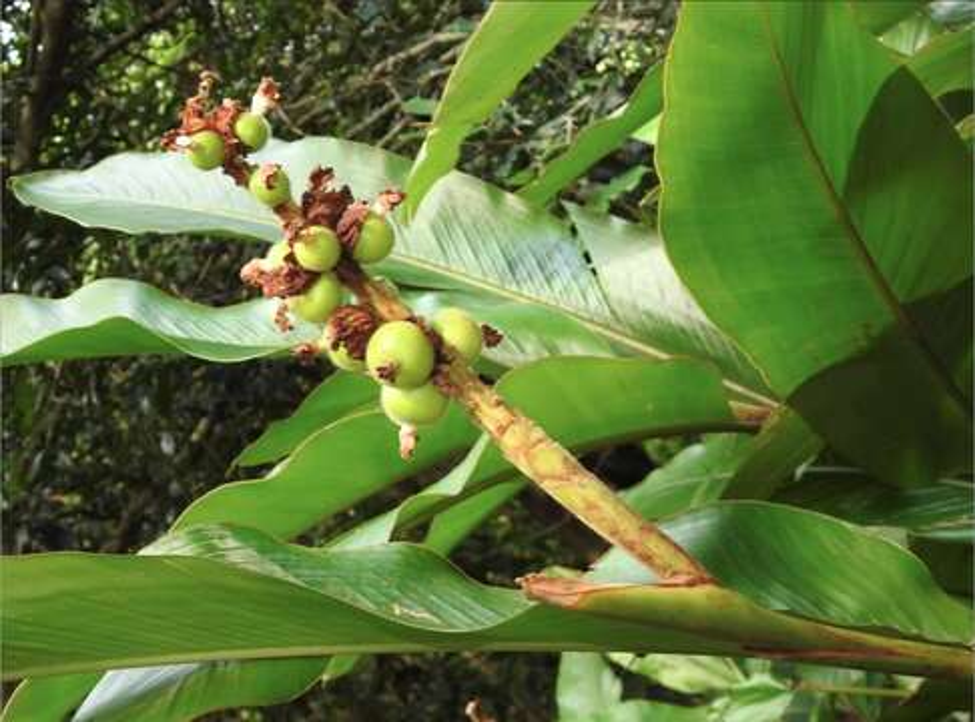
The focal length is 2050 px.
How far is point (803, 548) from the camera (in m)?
0.763
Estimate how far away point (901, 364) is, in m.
0.828
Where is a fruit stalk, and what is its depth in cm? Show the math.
Position in the image: (542, 454)
Opposite edges: (338, 269), (707, 582)
Span in the image = √((707 - 338)² + (582 - 269)²) = 484 px
True span ≈ 14.8 cm
Distance from the camera = focal length × true span / span in the image = 2050 × 14.8 / 484 = 62.7 cm
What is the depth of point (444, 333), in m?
0.637
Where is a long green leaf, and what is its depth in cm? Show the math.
Position in the image: (321, 608)
Opposite edges: (9, 600), (955, 656)
Span in the image = √((955 - 9)² + (656 - 600)²) = 948 px
True span ≈ 31.0 cm
Distance from the camera = focal length × true span / span in the image = 2050 × 31.0 / 948 = 67.0 cm
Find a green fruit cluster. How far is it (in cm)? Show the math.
Position in the image: (323, 293)
Opposite edges: (215, 133), (444, 410)
Span in the image = √((444 - 215)² + (410 - 133)²) = 359 px
True span ≈ 11.2 cm
Distance from the camera = focal length × true span / span in the image = 2050 × 11.2 / 359 = 64.0 cm
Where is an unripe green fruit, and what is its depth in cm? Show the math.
Position in the image: (400, 355)
Opposite edges: (376, 331), (426, 380)
Span in the image = √((426 - 376)² + (380 - 331)²) = 70 px
True span ≈ 2.1 cm
Distance from the camera = focal length × true span / span in the image = 2050 × 2.1 / 70 = 61.5 cm
